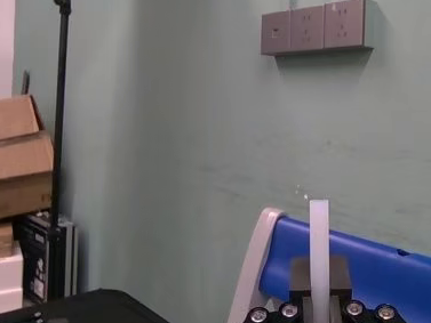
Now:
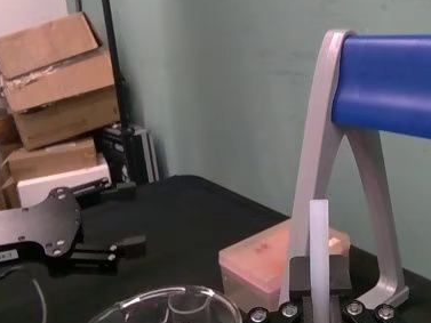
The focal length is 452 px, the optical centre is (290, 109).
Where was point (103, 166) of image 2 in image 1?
[17, 257]
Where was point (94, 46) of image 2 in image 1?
[35, 129]
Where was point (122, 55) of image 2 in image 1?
[65, 142]
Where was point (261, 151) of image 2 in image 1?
[190, 263]
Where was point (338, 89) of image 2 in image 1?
[268, 263]
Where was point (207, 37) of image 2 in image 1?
[153, 142]
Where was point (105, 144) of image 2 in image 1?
[25, 232]
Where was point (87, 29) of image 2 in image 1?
[31, 112]
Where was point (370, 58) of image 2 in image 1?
[297, 242]
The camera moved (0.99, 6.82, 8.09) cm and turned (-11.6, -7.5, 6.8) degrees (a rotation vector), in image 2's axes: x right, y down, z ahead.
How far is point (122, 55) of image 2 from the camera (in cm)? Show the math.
Match in image 1: (65, 142)
Lens distortion: small
Corrected for the turn = (65, 142) rotated by (11.6, 7.5, -6.8) degrees = (134, 73)
Disparity in y = 73 - 55 = 18 px
Pixels from centre = 73 - 109 = -36 px
Depth = (focal length × move down - pixels from centre × move ahead) / disparity = (452 × 6.82 - (-36) × 8.09) / 18 = (3082.64 - (-291.24)) / 18 = 3373.88 / 18 = 187.4 cm
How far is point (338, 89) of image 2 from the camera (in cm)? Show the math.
Match in image 1: (268, 263)
Lens distortion: small
Corrected for the turn = (268, 263) rotated by (11.6, 7.5, -6.8) degrees = (339, 165)
Disparity in y = 165 - 89 = 76 px
Pixels from centre = 165 - 109 = 56 px
Depth = (focal length × move down - pixels from centre × move ahead) / disparity = (452 × 6.82 - 56 × 8.09) / 76 = (3082.64 - 453.04) / 76 = 2629.6 / 76 = 34.6 cm
